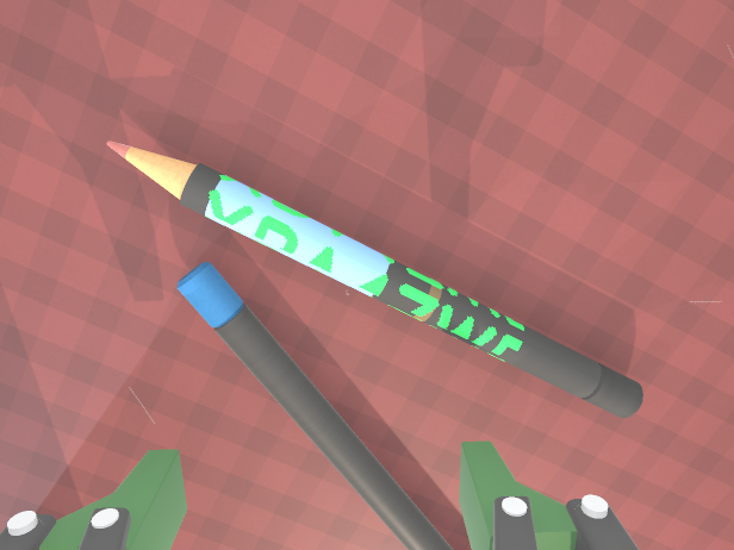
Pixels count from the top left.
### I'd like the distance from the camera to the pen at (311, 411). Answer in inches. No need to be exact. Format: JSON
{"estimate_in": 5}

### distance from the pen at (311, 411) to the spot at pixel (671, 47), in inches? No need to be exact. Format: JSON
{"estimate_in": 5}

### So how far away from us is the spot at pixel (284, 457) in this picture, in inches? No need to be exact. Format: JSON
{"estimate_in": 6}

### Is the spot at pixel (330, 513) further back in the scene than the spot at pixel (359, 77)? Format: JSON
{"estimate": true}

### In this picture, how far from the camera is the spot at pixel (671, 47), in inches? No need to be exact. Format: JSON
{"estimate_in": 5}

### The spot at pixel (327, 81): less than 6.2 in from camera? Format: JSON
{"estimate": true}

